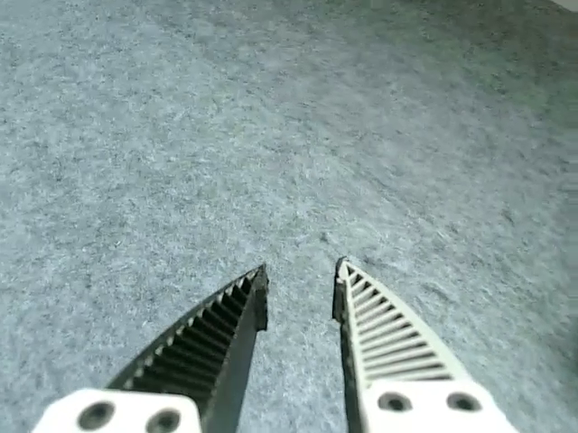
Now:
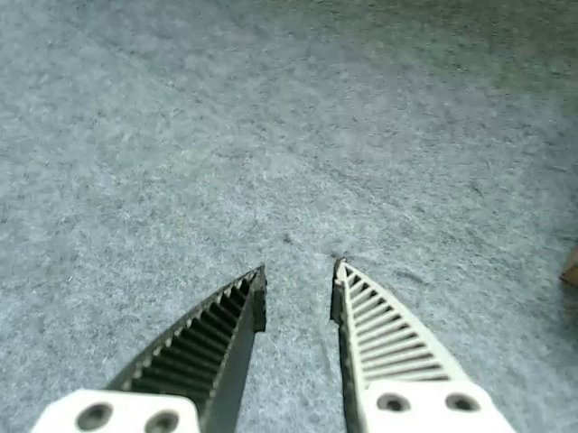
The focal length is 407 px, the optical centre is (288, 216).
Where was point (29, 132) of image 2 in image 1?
[85, 98]
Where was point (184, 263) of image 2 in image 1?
[225, 246]
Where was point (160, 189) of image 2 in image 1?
[207, 172]
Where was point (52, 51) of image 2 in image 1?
[111, 24]
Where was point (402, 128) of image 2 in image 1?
[443, 146]
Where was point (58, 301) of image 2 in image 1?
[105, 262]
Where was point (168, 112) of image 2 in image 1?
[219, 98]
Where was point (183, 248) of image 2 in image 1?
[225, 231]
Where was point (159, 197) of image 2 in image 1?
[206, 179]
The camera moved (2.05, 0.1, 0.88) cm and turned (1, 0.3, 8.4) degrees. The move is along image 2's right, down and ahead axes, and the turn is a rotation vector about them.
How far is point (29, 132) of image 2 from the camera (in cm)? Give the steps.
Same point in image 1: (85, 98)
Lens distortion: small
Without the rotation = (85, 98) rotated by (-1, -0.3, -8.4) degrees = (69, 136)
Shift in x = 69 - 29 = 40 px
Pixels from centre = 69 - 288 = -219 px
Depth = (focal length * move right - pixels from centre * move ahead) / shift = (407 * 2.05 - (-219) * 0.88) / 40 = (834.35 - (-192.72)) / 40 = 1027.07 / 40 = 25.7 cm
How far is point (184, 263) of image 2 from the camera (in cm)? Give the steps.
Same point in image 1: (225, 246)
Lens distortion: small
Without the rotation = (225, 246) rotated by (-1, -0.3, -8.4) degrees = (228, 262)
Shift in x = 228 - 184 = 44 px
Pixels from centre = 228 - 288 = -60 px
Depth = (focal length * move right - pixels from centre * move ahead) / shift = (407 * 2.05 - (-60) * 0.88) / 44 = (834.35 - (-52.8)) / 44 = 887.15 / 44 = 20.2 cm
